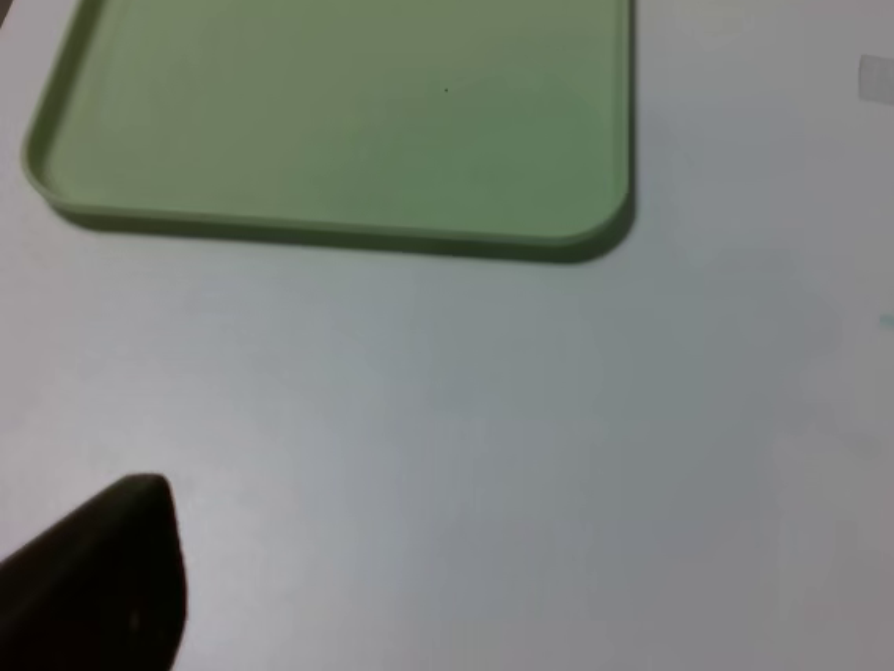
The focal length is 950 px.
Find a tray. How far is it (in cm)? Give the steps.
Pixel: (348, 74)
Opposite edges: (44, 89), (633, 89)
Size in pixels = 633 − 44 = 589 px
Physical size ≈ 27.1 cm
Depth = focal length × physical size / size in pixels = 950 × 27.1 / 589 = 43.7 cm
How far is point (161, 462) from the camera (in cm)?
36.5
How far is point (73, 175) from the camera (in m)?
0.425
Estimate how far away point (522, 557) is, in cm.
35.1
